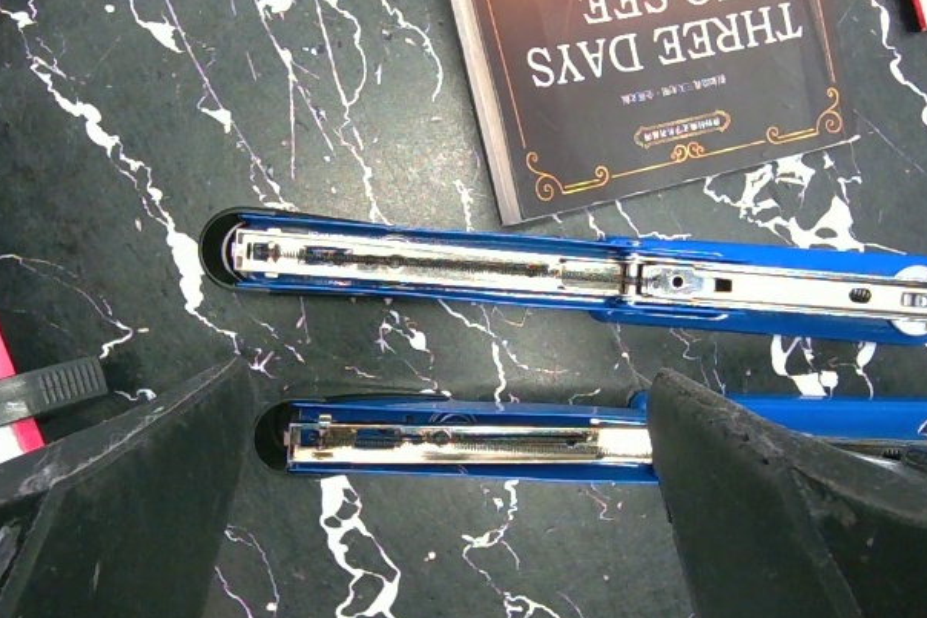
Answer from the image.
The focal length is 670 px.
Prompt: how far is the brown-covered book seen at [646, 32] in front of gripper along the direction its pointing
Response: Counting only the direction the gripper points, the brown-covered book seen at [646, 32] is ahead of the jaw tips by 145 millimeters.

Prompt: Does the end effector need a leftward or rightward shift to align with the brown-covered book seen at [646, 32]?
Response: To line up with the brown-covered book seen at [646, 32], the gripper must shift right.

